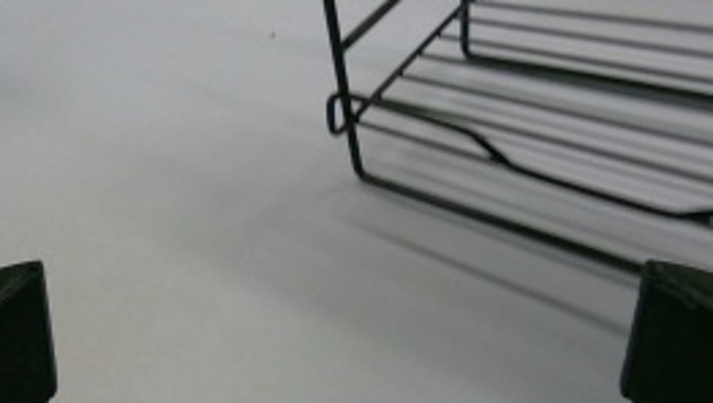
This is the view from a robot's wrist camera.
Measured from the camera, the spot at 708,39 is thirteen inches away.
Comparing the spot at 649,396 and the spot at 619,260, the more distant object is the spot at 619,260.
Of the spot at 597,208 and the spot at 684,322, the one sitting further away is the spot at 597,208.
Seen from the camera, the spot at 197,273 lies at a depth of ten inches.
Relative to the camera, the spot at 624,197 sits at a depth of ten inches.
